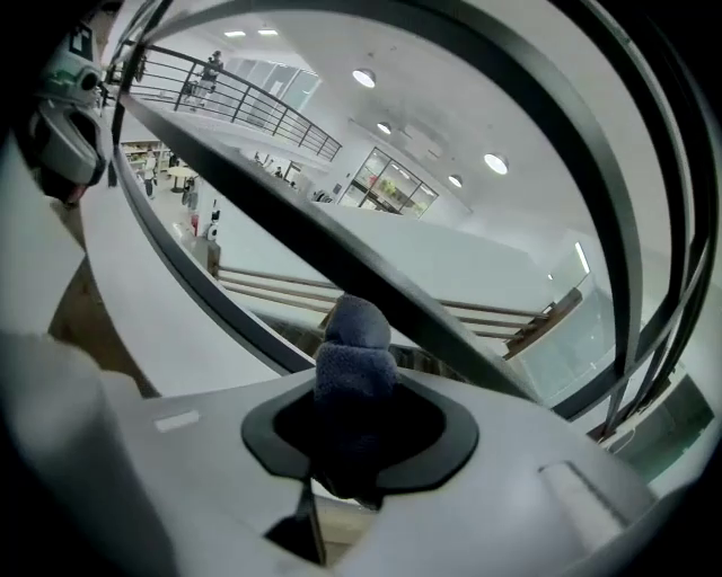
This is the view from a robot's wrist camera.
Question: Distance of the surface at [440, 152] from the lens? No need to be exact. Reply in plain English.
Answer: Seen from the camera, the surface at [440, 152] lies at a depth of 440 centimeters.

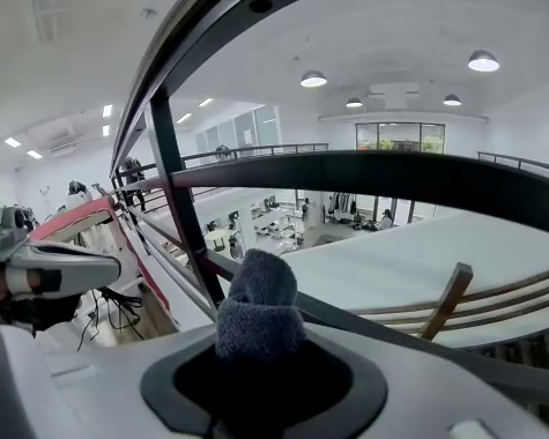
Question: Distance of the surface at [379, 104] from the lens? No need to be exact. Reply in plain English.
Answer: Seen from the camera, the surface at [379, 104] lies at a depth of 530 centimeters.

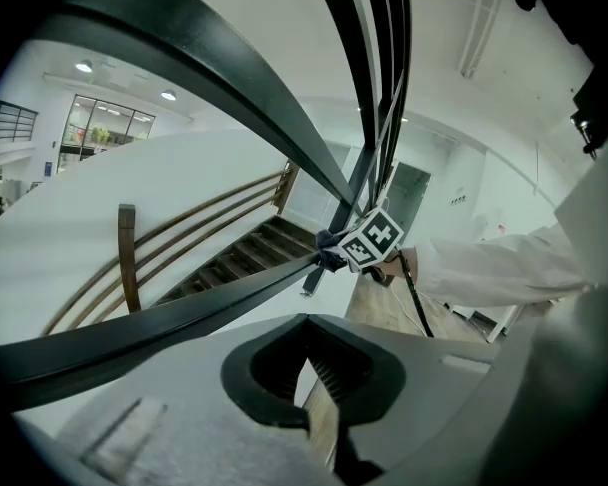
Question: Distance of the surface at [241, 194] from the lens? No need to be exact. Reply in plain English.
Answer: Seen from the camera, the surface at [241, 194] lies at a depth of 174 centimeters.

